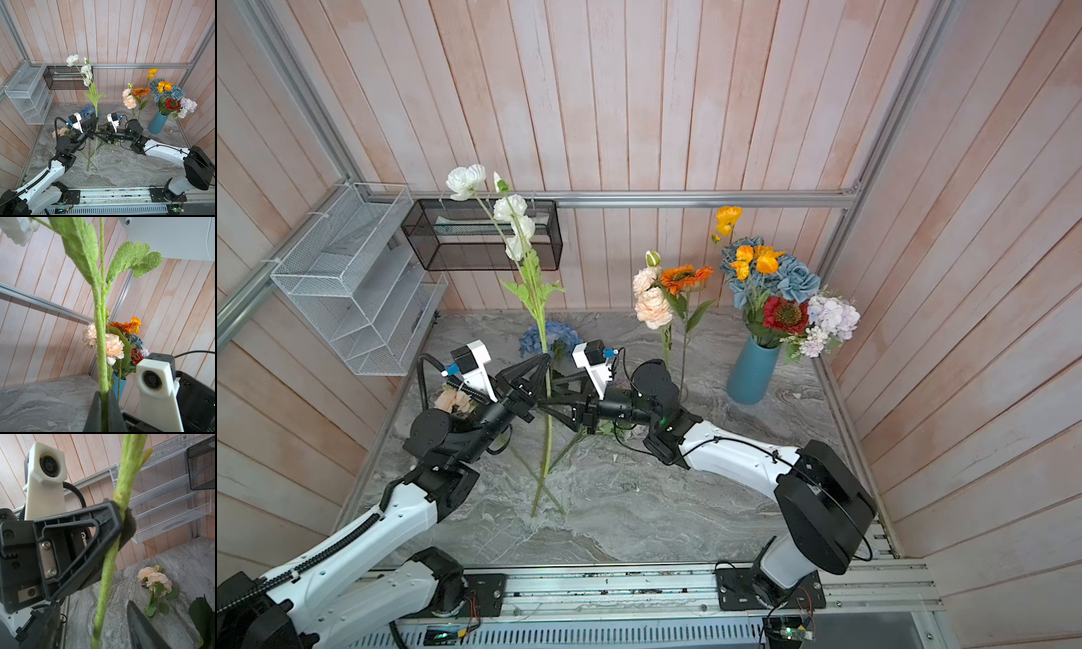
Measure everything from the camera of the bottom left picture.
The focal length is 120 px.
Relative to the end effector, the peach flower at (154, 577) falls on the right.
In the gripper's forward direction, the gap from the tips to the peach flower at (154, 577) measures 24.9 cm.
